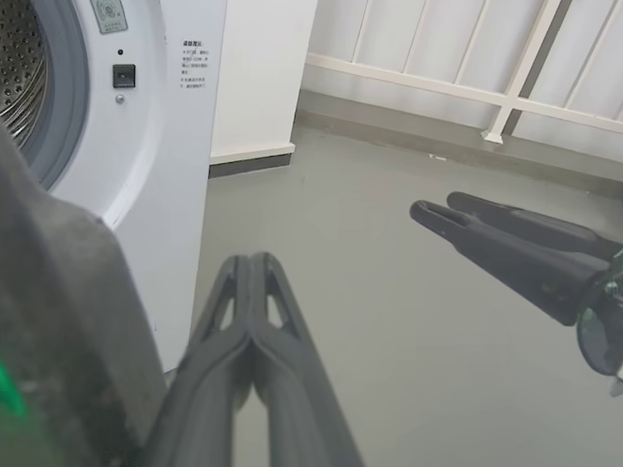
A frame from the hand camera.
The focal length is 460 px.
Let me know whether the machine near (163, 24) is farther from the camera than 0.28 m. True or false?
true
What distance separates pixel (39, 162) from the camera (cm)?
40.8 cm, roughly.
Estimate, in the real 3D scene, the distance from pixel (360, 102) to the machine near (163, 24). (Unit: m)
It comes to 1.661 m.
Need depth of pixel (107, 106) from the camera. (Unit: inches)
Its depth is about 16.8 in.
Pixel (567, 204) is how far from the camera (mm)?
The camera is 1688 mm from pixel (567, 204).
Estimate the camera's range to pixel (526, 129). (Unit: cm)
Maybe 194.3 cm.
